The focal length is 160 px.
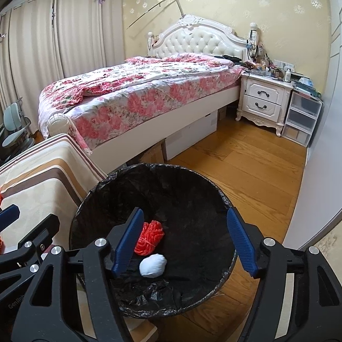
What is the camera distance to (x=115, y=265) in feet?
0.201

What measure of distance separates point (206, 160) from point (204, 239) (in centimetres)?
97.0

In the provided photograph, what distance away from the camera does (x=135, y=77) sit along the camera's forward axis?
2.548 feet

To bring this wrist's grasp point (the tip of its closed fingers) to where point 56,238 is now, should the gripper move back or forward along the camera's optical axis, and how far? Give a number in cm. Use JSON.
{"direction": "forward", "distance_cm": 2.8}

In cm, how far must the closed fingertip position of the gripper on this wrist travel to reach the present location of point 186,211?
20.2

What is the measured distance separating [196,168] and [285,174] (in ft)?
2.251

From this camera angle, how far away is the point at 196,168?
1140 millimetres

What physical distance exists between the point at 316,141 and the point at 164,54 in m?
2.448

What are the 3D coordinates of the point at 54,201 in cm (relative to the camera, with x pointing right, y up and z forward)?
(-17.3, -4.4, 19.0)

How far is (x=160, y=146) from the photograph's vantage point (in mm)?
1076

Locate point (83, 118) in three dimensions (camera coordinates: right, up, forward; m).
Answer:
(-0.367, 0.213, 0.575)

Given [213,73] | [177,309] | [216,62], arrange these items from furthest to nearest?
[216,62] → [213,73] → [177,309]

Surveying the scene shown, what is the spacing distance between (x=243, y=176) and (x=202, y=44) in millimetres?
1840

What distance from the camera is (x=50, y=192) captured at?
0.647ft

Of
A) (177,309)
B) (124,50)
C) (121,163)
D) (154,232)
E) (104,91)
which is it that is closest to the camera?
(177,309)

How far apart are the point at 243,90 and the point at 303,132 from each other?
2.493 feet

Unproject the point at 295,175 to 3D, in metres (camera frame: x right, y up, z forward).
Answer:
(0.943, -0.039, 0.970)

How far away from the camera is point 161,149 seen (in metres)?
1.105

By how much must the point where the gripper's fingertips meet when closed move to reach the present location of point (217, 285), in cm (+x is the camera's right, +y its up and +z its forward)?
(3.8, -10.0, 2.2)

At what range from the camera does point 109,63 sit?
2426 millimetres

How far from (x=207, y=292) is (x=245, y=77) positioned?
1.691 metres

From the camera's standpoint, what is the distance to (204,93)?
1068mm

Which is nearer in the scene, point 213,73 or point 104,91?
point 104,91

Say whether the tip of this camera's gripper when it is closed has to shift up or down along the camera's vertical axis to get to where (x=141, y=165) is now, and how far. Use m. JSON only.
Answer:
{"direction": "up", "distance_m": 0.047}

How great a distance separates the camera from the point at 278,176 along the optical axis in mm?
989

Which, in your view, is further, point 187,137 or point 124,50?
point 124,50

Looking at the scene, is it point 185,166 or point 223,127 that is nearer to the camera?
point 185,166
